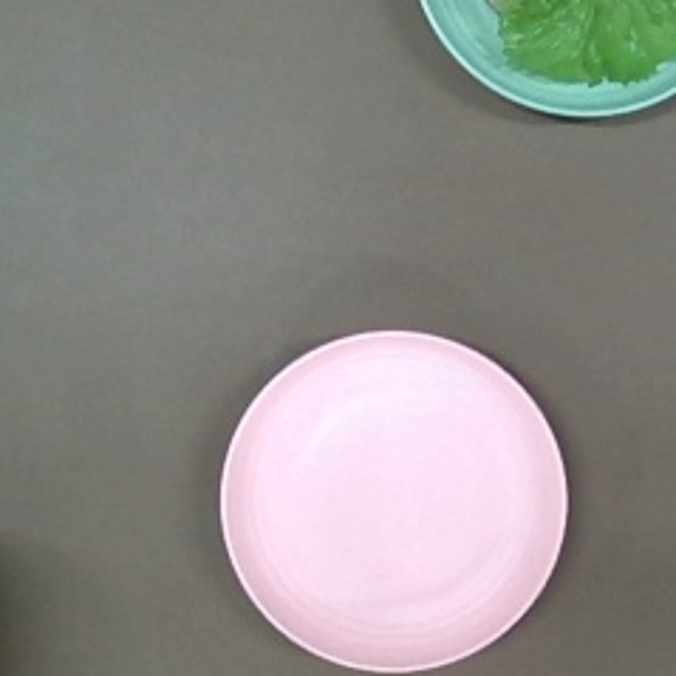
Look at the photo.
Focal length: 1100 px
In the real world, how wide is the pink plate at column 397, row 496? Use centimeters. Approximately 19.8 cm.
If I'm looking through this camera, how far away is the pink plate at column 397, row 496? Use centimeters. The depth is 65.2 cm.
